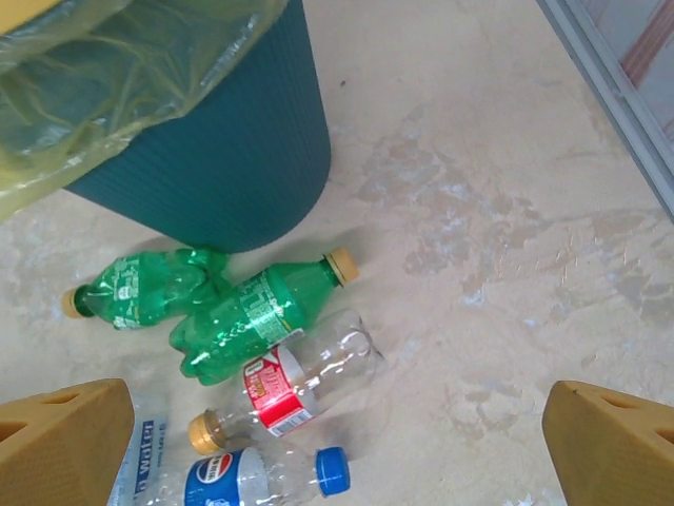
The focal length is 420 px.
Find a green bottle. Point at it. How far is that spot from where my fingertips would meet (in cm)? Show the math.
Where the fingertips would meet: pixel (337, 400), depth ≈ 9.4 cm
Green bottle: pixel (281, 299), depth ≈ 31.8 cm
Ahead = object depth - fingertip depth = 31.8 - 9.4 = 22.4 cm
Right of the fingertips ≈ -4.1 cm
Down from the fingertips ≈ 0.4 cm
Straight-line distance = √(ahead² + right² + down²) = √(22.4² + (-4.1)² + 0.4²) = 22.8 cm
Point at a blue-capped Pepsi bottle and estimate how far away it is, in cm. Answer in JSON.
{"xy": [270, 474], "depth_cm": 30.4}
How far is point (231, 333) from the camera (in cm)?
32.0
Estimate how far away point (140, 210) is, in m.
0.28
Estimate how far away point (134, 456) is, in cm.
31.6
